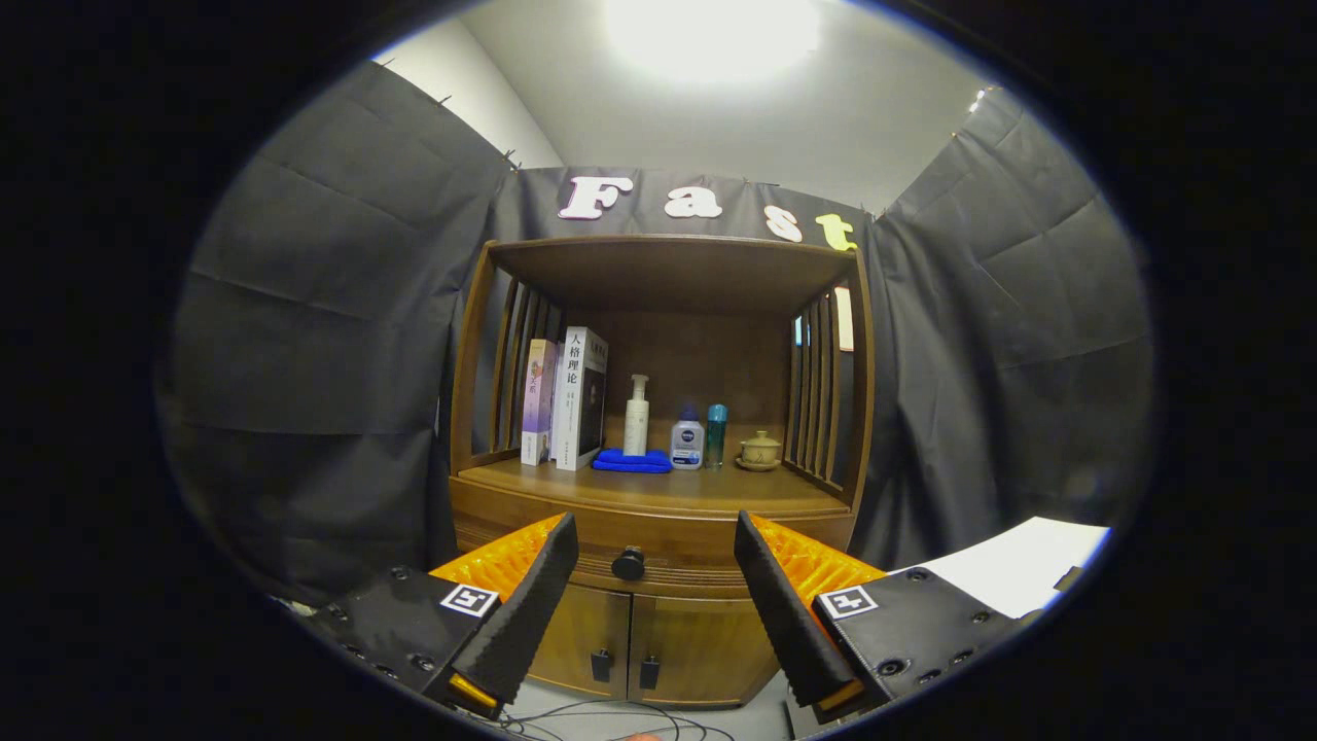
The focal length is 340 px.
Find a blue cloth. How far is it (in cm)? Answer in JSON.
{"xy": [632, 462], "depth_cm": 56.2}
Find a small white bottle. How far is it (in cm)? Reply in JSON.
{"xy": [686, 443], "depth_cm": 60.9}
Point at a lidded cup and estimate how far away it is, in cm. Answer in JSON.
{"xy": [758, 449], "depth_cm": 60.8}
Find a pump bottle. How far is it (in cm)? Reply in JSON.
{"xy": [636, 414], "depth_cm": 62.7}
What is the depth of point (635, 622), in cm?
33.6
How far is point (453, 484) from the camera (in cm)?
37.2
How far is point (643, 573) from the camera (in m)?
0.309
